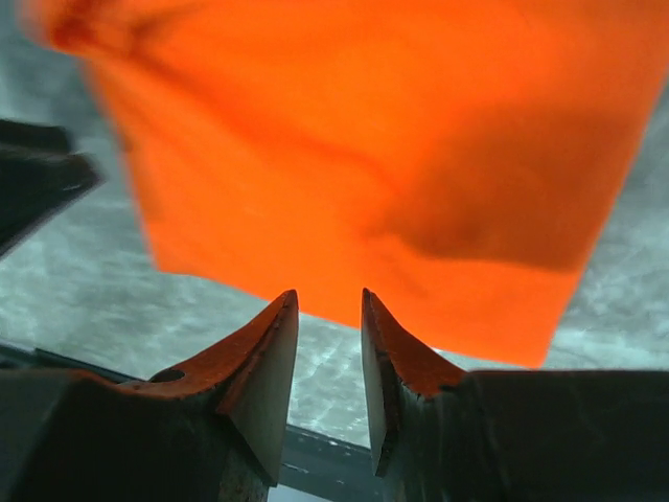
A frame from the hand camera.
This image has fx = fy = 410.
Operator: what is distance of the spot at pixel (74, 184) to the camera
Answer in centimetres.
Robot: 17
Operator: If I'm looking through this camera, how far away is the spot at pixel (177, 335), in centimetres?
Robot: 32
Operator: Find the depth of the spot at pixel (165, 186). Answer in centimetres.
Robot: 20
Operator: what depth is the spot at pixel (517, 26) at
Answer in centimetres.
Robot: 12
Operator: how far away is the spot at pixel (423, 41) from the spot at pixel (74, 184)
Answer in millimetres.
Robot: 148
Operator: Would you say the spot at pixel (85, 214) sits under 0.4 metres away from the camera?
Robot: yes
